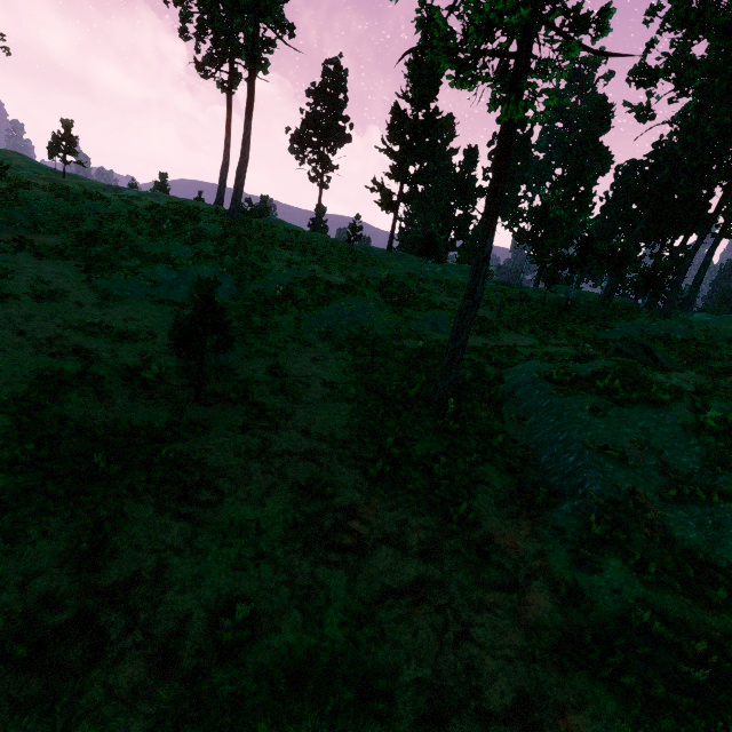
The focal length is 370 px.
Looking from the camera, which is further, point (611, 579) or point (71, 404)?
point (71, 404)

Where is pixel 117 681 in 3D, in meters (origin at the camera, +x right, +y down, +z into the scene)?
(-3.05, 3.86, 4.48)

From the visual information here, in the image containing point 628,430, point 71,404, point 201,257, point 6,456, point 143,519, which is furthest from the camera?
point 201,257

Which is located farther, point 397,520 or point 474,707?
point 397,520

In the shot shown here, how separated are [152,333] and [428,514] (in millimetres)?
11810

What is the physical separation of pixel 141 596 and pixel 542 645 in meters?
6.36

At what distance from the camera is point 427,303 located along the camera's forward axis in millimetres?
23859

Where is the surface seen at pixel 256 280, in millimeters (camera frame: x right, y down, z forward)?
(-6281, -4900, 21047)

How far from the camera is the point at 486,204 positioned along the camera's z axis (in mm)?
10961

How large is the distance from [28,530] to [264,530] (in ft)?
12.1

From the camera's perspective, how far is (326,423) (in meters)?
11.1

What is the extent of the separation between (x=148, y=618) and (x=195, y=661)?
37.9 inches

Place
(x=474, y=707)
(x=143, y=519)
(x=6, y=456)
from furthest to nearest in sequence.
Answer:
(x=6, y=456) → (x=143, y=519) → (x=474, y=707)

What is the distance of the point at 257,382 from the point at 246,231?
2053cm

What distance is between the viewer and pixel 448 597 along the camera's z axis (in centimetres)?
651

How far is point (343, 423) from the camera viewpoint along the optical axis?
11.3m

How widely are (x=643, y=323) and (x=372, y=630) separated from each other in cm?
2782

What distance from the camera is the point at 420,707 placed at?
4.92 metres

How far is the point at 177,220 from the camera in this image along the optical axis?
26.5m

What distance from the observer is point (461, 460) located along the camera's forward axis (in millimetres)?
10359

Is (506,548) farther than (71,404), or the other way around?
(71,404)

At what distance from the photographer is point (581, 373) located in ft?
44.0

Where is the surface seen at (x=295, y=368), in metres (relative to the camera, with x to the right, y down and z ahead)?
(-2.78, 0.11, 14.45)
